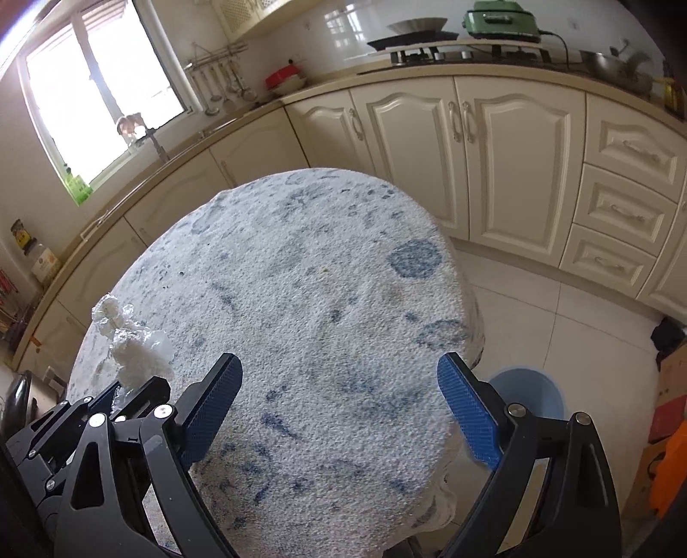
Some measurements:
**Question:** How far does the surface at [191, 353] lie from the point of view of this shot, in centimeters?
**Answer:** Around 18.5 cm.

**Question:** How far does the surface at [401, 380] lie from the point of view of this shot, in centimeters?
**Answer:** Around 12.4 cm.

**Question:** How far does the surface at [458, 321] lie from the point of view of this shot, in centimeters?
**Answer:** Around 13.4 cm.

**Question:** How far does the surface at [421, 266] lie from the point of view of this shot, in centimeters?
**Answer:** Around 17.0 cm.

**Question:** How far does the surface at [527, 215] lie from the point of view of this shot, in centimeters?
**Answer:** Around 70.6 cm.

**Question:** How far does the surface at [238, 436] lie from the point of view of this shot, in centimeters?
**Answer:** Around 12.7 cm.

